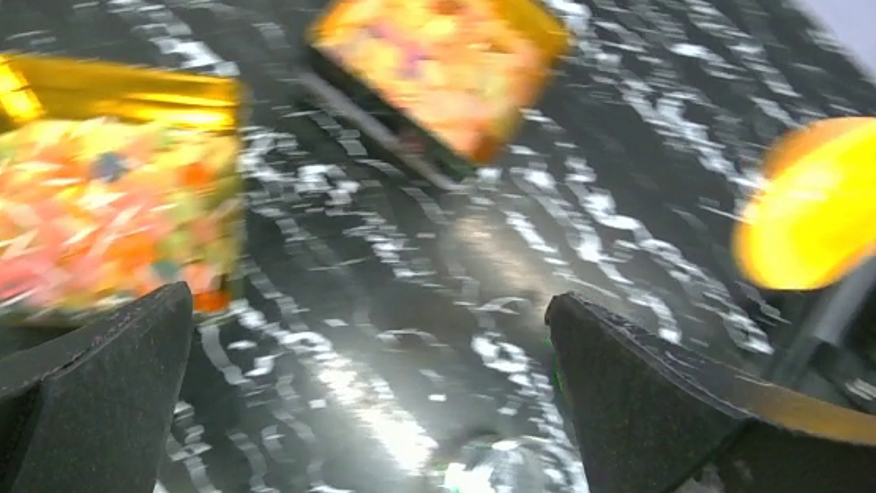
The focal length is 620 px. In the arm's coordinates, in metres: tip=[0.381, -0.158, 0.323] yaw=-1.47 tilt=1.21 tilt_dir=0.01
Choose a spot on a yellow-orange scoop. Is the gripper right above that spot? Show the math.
Yellow-orange scoop: pixel (810, 226)
Spot straight below the gripper: (274, 390)
Offset right in the picture ≈ 0.161 m
Offset up in the picture ≈ 0.040 m
Picture right, in the arm's axes = (cos(yaw), sin(yaw)) = (cos(-1.47), sin(-1.47)) = (0.101, -0.995)
Picture up, in the arm's axes = (-sin(yaw), cos(yaw)) = (0.995, 0.101)
Move = offset right · picture right + offset up · picture up = 0.161 · (0.101, -0.995) + 0.040 · (0.995, 0.101) = (0.056, -0.156) m
New position = tip + move = (0.381, -0.158) + (0.056, -0.156) = (0.437, -0.314) m
Distance to move = √(0.056² + (-0.156)²) = 0.166 m
Lined up (within 0.02 m)? 0.166 ≥ 0.02, so no
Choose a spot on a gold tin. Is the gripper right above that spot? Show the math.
Gold tin: pixel (49, 111)
Spot straight below the gripper: (274, 390)
Offset right in the picture ≈ -0.176 m
Offset up in the picture ≈ 0.189 m
Picture right, in the arm's axes = (cos(yaw), sin(yaw)) = (cos(-1.47), sin(-1.47)) = (0.101, -0.995)
Picture up, in the arm's axes = (-sin(yaw), cos(yaw)) = (0.995, 0.101)
Move = offset right · picture right + offset up · picture up = -0.176 · (0.101, -0.995) + 0.189 · (0.995, 0.101) = (0.170, 0.194) m
New position = tip + move = (0.381, -0.158) + (0.170, 0.194) = (0.551, 0.036) m
Distance to move = √(0.170² + 0.194²) = 0.258 m
Lined up (within 0.02 m)? 0.258 ≥ 0.02, so no
